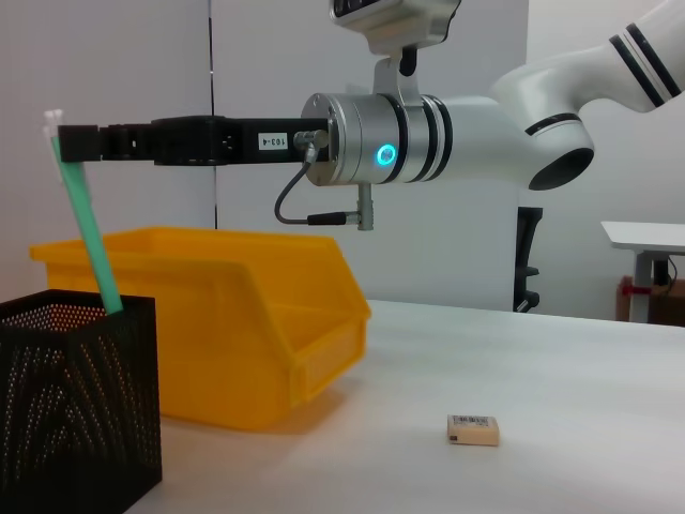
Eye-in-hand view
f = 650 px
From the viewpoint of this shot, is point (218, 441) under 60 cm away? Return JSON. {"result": true}
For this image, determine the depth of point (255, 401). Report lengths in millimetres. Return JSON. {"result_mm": 436}
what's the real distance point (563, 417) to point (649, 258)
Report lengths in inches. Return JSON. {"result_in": 70.3}
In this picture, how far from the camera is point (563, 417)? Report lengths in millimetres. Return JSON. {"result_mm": 483}
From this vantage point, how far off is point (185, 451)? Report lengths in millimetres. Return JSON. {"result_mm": 425}
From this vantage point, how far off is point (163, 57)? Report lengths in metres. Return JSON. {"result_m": 0.771}
